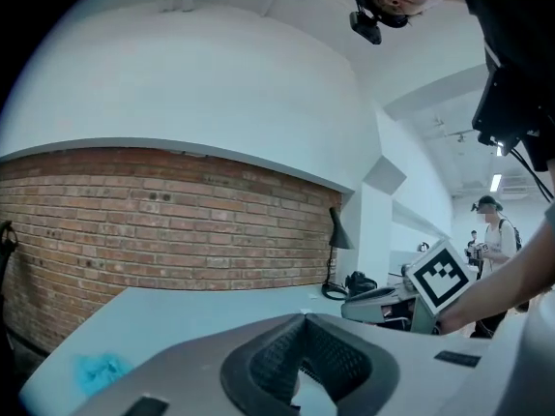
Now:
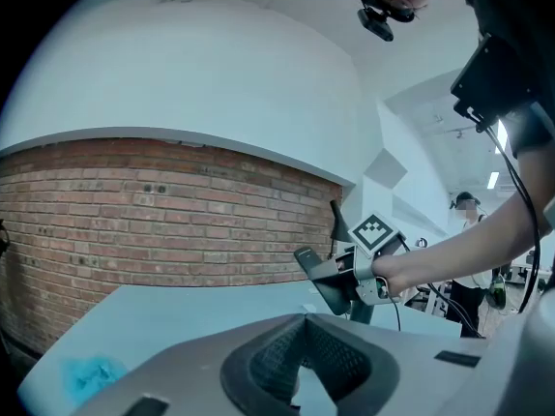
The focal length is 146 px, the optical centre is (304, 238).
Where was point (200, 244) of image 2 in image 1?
[203, 249]
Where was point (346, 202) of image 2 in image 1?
[345, 209]
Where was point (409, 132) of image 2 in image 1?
[410, 136]
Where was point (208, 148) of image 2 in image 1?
[210, 158]
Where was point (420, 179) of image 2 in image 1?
[421, 183]
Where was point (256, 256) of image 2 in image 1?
[257, 262]
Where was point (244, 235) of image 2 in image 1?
[245, 241]
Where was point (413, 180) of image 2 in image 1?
[414, 185]
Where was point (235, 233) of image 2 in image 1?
[237, 240]
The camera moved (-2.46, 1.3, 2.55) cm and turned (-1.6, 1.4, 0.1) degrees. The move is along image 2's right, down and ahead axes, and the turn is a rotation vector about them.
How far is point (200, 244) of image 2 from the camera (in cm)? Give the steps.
Match in image 1: (203, 249)
Lens distortion: too large to triangulate
Depth by eye ≈ 60.3 cm
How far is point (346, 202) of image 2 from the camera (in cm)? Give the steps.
Match in image 1: (345, 209)
Lens distortion: small
With the camera's turn undone = (345, 209) rotated by (1.6, -1.4, -0.1) degrees = (341, 205)
Disparity in x = 341 − 346 = -5 px, too small to triangulate
Depth by eye ≈ 102.2 cm
